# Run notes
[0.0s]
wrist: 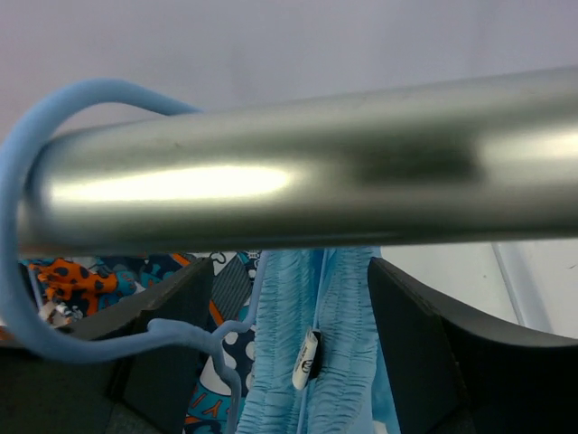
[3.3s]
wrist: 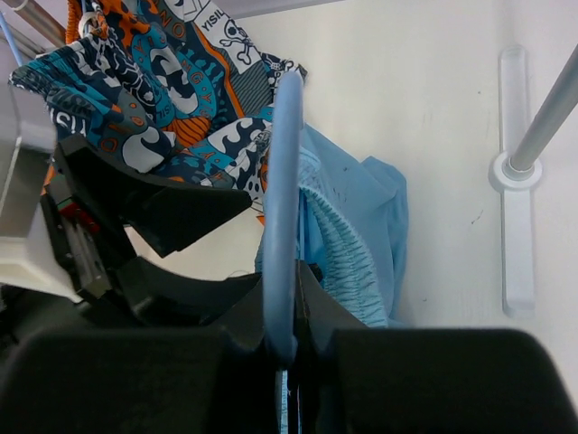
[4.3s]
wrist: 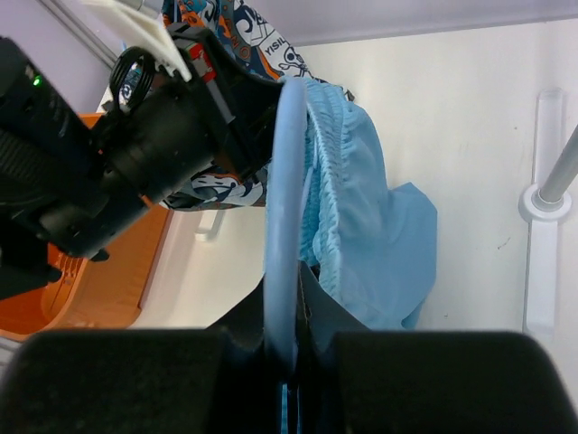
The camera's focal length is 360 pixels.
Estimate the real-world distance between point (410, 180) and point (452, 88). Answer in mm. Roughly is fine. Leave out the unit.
188

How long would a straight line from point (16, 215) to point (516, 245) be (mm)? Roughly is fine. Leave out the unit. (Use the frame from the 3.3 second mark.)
484

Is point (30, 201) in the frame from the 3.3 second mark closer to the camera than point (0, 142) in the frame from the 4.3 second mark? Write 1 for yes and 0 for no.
1

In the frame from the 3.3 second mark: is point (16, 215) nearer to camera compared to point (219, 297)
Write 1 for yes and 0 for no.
1

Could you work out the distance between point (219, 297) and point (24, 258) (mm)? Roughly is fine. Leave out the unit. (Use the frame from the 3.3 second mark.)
69

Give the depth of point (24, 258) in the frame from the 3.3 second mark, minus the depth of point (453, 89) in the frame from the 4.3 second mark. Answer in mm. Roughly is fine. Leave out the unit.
-485

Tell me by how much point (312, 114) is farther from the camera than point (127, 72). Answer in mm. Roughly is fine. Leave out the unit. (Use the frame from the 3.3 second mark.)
204

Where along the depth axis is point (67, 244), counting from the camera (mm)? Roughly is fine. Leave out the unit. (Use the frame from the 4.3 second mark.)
192

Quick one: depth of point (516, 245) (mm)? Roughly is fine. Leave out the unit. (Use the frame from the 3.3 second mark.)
430

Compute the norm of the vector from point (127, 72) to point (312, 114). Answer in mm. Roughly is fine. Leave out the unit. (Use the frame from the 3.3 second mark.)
292

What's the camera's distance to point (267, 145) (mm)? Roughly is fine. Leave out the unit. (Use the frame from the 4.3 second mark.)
260

